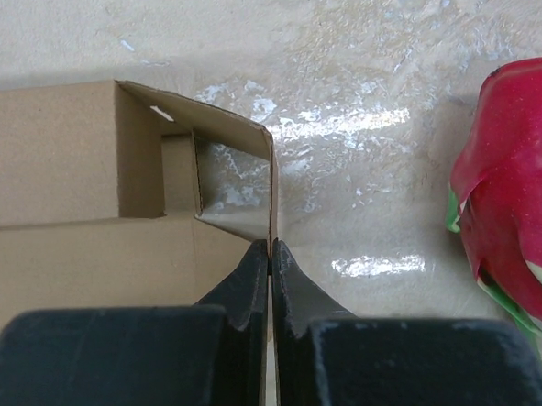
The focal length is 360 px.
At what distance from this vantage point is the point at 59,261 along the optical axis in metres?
0.226

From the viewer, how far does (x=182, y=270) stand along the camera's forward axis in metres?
0.225

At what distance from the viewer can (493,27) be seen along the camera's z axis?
198 mm

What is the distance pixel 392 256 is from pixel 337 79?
108 millimetres

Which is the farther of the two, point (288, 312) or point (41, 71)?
point (41, 71)

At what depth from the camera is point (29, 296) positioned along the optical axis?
228mm

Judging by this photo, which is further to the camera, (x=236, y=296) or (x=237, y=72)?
(x=237, y=72)

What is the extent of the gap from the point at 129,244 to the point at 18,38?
14.0 centimetres

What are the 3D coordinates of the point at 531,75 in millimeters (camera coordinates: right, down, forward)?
(103, -50, 141)

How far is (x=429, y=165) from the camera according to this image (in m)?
0.206

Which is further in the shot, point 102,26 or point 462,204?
point 102,26

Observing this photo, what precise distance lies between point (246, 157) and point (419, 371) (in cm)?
18.9

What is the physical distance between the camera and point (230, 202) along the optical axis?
0.216 meters

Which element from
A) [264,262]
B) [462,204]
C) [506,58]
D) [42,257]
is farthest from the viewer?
[42,257]

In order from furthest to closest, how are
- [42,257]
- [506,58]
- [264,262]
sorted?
[42,257] → [506,58] → [264,262]

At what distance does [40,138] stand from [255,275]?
0.308 ft

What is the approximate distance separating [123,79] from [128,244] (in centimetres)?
10.0

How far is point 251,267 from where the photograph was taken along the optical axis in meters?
0.109

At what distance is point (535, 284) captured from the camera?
0.142 m

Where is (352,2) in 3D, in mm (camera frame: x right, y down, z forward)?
(46, -113, 201)

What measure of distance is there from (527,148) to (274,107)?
126 mm

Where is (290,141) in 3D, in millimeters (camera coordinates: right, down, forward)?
(11, -36, 210)

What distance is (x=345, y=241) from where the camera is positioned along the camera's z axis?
0.700ft
